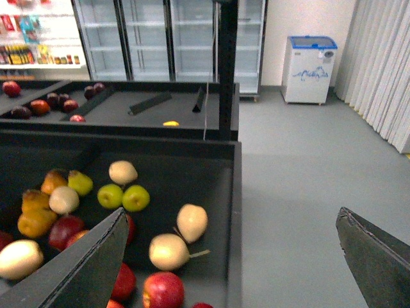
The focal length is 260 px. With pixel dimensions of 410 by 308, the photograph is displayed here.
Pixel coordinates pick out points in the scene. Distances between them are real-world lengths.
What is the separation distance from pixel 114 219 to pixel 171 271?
536mm

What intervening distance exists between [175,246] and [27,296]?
21.01 inches

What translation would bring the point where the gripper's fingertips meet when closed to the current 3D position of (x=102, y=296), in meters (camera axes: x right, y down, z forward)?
(-0.042, 0.023, -0.017)

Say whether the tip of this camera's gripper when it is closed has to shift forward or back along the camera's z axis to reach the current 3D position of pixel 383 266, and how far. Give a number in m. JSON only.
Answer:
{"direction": "back", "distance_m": 0.024}

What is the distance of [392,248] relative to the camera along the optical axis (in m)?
0.075

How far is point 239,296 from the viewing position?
0.464m

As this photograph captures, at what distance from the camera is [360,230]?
8.5 cm

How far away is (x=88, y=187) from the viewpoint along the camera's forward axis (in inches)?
31.46

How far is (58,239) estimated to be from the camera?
587 millimetres

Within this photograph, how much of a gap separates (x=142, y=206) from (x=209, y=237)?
219 millimetres

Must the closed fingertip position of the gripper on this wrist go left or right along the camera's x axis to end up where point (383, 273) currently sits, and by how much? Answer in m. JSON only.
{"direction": "right", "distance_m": 0.046}

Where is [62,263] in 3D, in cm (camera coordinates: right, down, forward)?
(-4.0, 3.0, 7.1)

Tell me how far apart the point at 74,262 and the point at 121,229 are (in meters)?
0.025

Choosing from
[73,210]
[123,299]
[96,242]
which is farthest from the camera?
[73,210]

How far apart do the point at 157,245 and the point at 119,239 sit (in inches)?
19.91

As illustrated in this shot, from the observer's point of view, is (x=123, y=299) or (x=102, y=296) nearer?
(x=102, y=296)

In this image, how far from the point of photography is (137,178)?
86.9cm

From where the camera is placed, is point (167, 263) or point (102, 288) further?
point (167, 263)

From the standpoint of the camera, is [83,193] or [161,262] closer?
[161,262]

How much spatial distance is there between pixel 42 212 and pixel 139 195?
0.254 m

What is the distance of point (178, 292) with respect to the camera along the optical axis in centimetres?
48.1

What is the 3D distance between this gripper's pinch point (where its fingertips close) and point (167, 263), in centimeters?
49.9

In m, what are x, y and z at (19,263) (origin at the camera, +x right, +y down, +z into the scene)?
(-0.398, 0.228, 0.542)

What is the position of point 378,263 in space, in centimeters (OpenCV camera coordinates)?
(5.3, 3.3, 7.8)

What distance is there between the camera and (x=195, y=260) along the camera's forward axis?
1.967ft

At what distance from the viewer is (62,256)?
0.241 ft

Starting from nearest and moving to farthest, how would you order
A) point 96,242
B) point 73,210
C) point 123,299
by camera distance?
point 96,242 < point 123,299 < point 73,210
